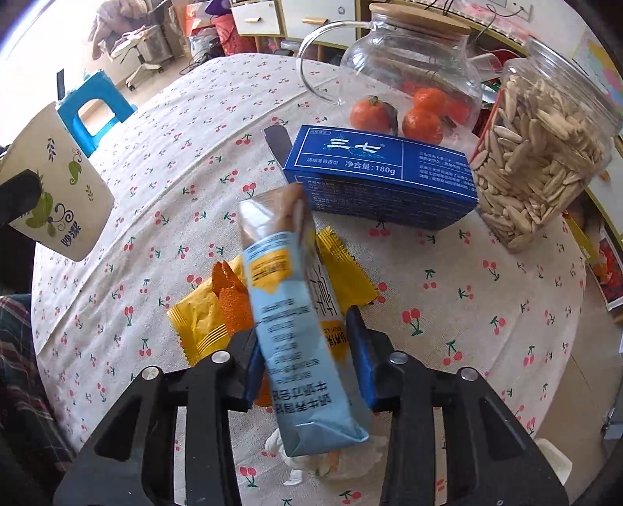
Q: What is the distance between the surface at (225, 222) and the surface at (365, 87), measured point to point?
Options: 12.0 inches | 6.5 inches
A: 6.5 inches
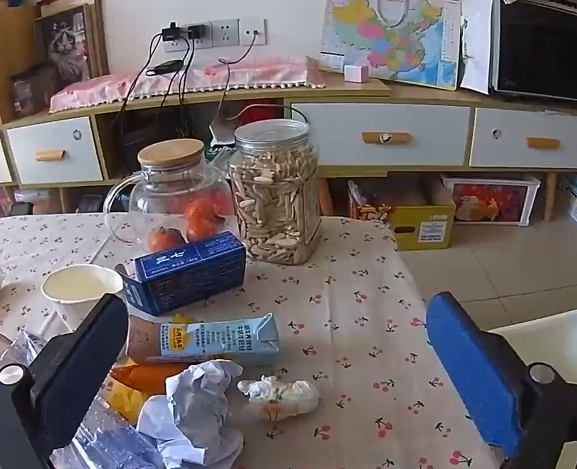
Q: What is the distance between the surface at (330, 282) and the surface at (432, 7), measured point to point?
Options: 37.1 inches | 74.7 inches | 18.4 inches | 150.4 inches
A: 37.1 inches
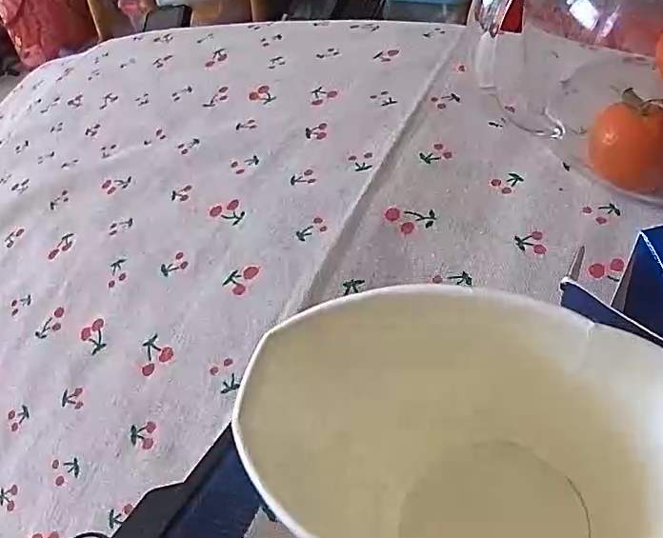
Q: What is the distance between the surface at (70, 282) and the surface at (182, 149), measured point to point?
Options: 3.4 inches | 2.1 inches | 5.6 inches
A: 3.4 inches
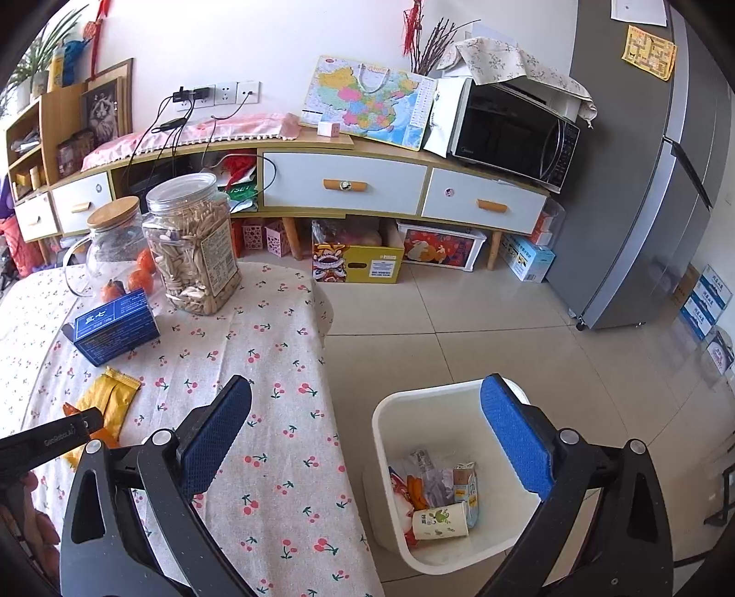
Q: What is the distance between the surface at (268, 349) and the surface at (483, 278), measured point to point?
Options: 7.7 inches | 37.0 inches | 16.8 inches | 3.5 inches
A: 37.0 inches
